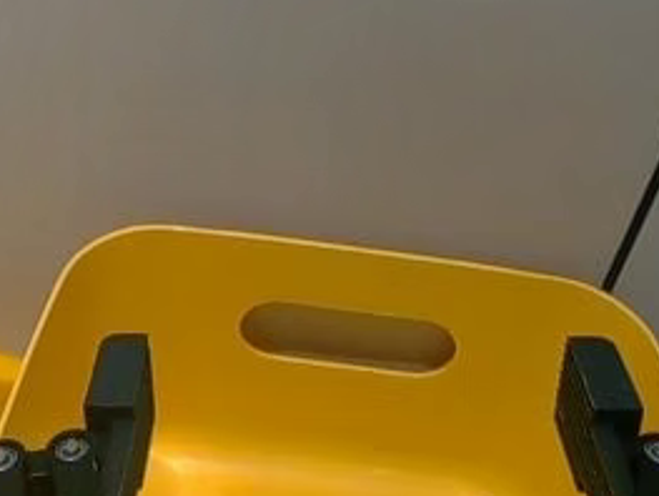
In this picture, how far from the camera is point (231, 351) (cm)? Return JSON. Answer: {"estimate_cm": 37.6}
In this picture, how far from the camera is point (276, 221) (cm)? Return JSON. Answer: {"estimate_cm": 34.6}
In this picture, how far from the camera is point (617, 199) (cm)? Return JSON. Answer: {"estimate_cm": 32.8}
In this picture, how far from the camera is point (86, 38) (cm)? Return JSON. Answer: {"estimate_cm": 29.7}
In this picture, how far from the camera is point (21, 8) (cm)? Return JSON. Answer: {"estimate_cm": 29.1}
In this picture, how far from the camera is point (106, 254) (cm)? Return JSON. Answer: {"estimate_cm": 33.4}
